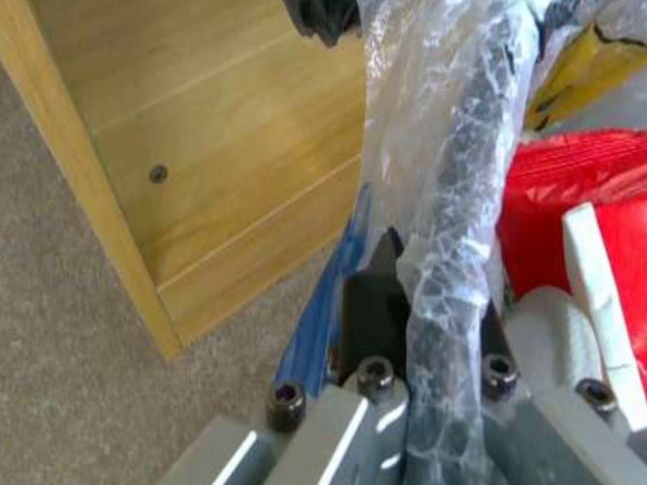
Find the distance between point (44, 456) and the camera. Answer in cm. Answer in a sentence.
The camera's distance to point (44, 456) comes out to 36.7 centimetres.
Find the distance between point (261, 145) and the camera. Answer in cm. Answer in a sentence.
The camera's distance to point (261, 145) comes out to 38.1 centimetres.
Find the distance between point (125, 455) and the camera. Answer in cm. Answer in a sentence.
The camera's distance to point (125, 455) comes out to 37.0 centimetres.
